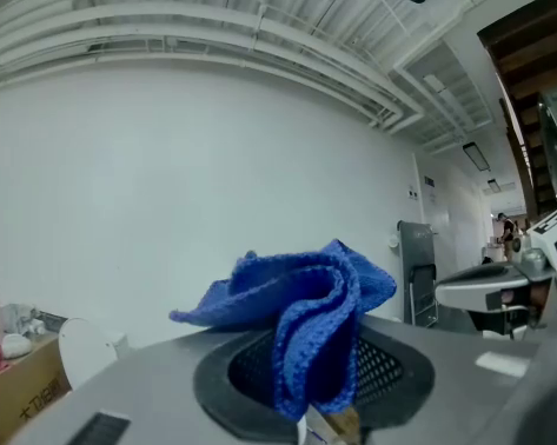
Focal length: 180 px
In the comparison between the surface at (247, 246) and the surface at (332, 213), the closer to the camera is the surface at (247, 246).
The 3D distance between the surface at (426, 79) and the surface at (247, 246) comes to 2.14 metres.
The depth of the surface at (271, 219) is 1.20 metres.
